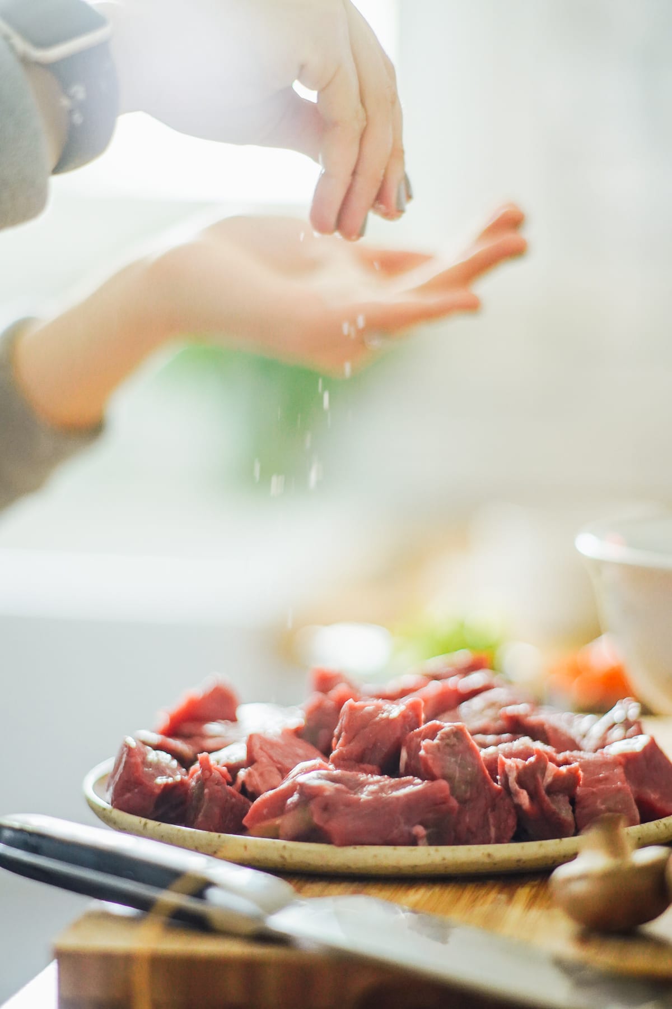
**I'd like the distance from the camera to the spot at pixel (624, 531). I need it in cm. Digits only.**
60.6

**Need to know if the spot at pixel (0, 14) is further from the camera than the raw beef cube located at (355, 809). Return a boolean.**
True

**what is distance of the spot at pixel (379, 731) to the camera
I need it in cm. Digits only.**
49.0

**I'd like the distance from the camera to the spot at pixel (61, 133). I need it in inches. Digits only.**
23.7

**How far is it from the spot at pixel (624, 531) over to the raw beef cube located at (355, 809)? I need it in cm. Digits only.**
20.1

